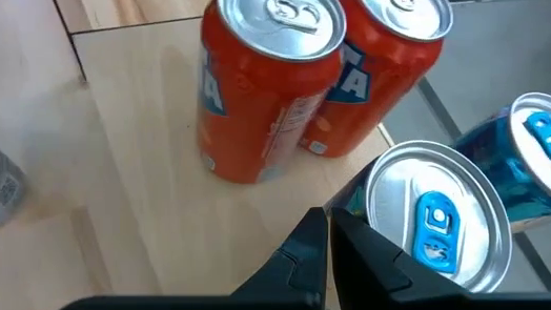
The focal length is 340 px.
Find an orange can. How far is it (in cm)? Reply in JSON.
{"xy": [273, 22], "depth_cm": 13.7}
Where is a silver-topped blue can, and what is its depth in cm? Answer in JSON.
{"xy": [537, 149], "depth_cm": 13.2}
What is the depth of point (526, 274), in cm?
134.8
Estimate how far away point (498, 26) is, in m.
2.041
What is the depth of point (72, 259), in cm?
22.5
